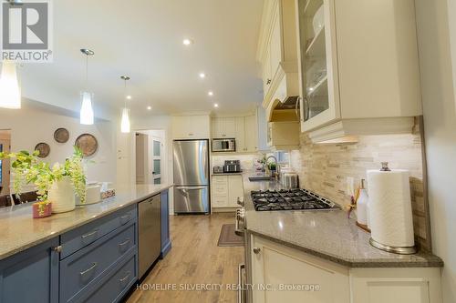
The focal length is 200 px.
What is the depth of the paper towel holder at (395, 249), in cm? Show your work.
Opposite edges: (369, 243), (416, 251)
Real span ≈ 17.2 cm
Span in pixels = √((416 − 369)² + (251 − 243)²) = 48 px
Depth = focal length × real span ÷ span in pixels = 200 × 17.2 ÷ 48 = 71.7 cm
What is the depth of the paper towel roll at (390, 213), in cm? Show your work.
Opposite edges: (387, 170), (392, 248)
Real span ≈ 28.6 cm
Span in pixels = √((392 − 387)² + (248 − 170)²) = 78 px
Depth = focal length × real span ÷ span in pixels = 200 × 28.6 ÷ 78 = 73.3 cm
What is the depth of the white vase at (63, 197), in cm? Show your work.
Opposite edges: (62, 177), (62, 212)
Real span ≈ 25.0 cm
Span in pixels = 212 − 177 = 35 px
Depth = focal length × real span ÷ span in pixels = 200 × 25.0 ÷ 35 = 142.9 cm
